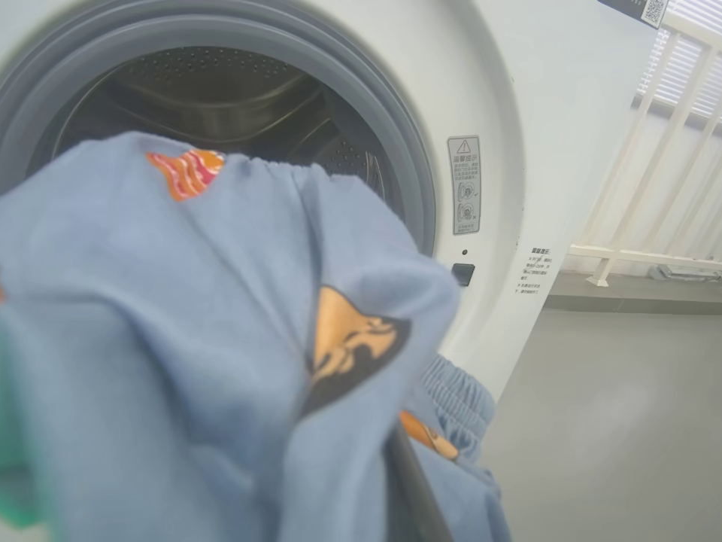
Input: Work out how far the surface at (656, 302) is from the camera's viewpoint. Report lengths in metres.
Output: 1.629m.
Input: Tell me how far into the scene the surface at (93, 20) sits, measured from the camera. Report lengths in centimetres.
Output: 19.1cm.
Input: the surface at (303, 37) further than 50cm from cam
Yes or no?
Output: No.
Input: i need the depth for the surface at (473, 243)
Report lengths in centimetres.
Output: 33.7cm.
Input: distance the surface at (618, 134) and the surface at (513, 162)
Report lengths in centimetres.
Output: 9.5cm.
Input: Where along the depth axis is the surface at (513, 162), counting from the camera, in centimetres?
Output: 30.2cm.
